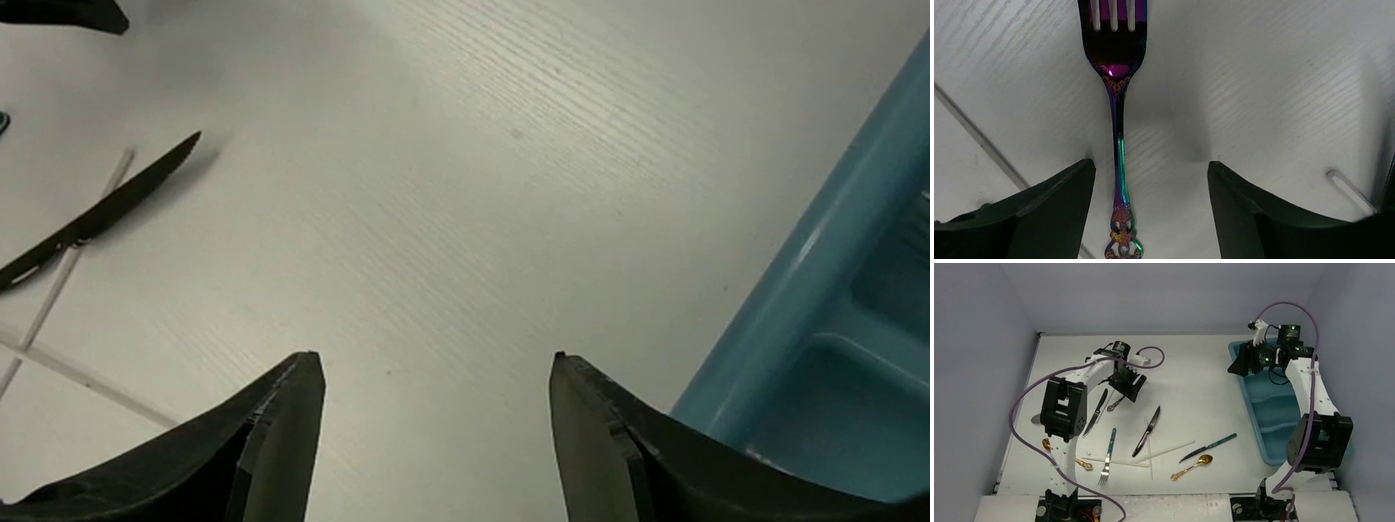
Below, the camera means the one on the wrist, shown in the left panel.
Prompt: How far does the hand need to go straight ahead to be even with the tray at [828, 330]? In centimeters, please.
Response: approx. 6.2 centimeters

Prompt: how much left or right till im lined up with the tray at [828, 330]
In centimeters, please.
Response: 14.1 centimeters right

